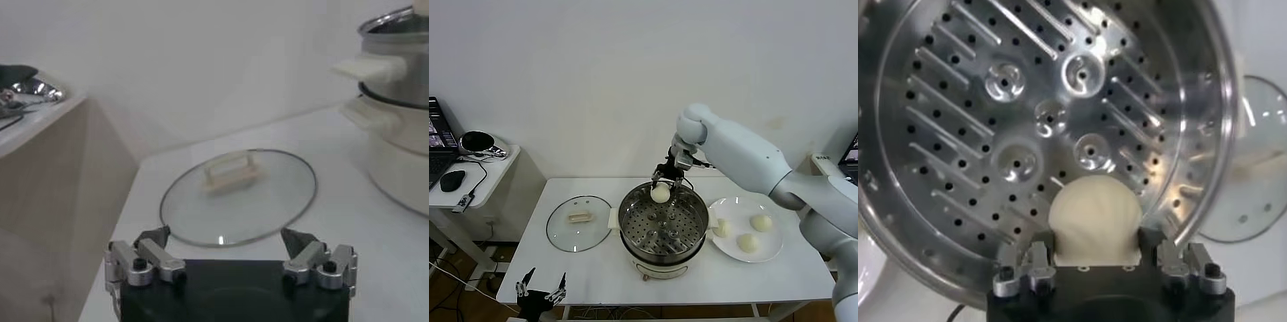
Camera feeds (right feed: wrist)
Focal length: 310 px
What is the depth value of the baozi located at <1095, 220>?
about 223 millimeters

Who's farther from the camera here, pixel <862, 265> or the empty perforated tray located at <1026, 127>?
pixel <862, 265>

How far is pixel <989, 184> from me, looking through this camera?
about 286 millimeters

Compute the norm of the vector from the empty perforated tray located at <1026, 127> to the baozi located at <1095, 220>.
about 112 millimeters

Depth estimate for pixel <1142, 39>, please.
about 305 millimeters

